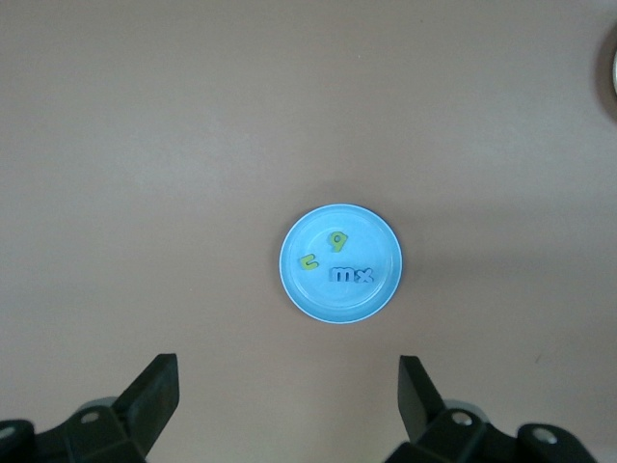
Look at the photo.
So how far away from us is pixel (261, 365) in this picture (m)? I'd estimate 0.664 meters.
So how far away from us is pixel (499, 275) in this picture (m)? I'd estimate 0.636 meters.
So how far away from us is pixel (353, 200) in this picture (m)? I'd estimate 0.622 meters.
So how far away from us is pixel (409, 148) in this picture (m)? I'd estimate 0.608 meters.
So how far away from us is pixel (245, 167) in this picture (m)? I'd estimate 0.617 meters.
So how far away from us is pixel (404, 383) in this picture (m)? I'd estimate 0.146 meters.
